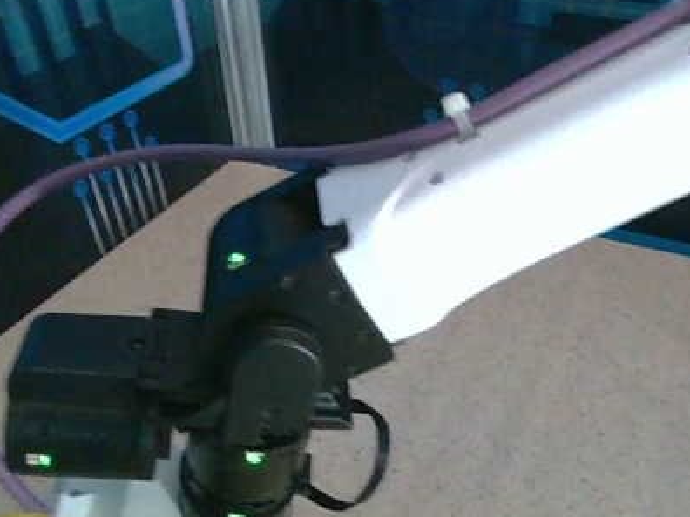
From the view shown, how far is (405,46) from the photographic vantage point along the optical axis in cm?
79.5

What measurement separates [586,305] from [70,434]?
0.52m

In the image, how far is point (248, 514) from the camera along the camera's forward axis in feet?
1.05

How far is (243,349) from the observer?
9.45 inches

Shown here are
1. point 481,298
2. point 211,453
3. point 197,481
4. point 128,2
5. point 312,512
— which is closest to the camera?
point 211,453

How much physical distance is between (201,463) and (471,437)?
28.7cm

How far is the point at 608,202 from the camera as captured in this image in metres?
0.23

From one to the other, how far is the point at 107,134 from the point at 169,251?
0.14 m

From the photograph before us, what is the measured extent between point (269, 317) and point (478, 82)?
0.60 metres

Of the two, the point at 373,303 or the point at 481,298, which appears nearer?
the point at 373,303

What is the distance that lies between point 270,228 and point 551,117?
10.7 centimetres

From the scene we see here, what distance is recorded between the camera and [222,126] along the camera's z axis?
91.5cm

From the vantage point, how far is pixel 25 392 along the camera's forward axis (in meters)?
0.27

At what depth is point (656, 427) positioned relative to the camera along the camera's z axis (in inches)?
20.80

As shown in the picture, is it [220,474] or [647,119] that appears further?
[220,474]

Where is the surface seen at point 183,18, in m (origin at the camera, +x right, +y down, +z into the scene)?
(-0.184, -0.274, 0.807)

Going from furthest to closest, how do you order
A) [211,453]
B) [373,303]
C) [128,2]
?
[128,2] > [211,453] > [373,303]

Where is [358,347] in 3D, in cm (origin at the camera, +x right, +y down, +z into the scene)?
(0.5, 3.3, 25.2)

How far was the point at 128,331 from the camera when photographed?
0.941 ft

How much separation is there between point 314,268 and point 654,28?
14.3 centimetres

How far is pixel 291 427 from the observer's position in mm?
272

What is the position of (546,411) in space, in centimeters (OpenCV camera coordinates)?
(16.8, 12.8, 55.0)

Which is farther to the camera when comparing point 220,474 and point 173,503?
point 173,503
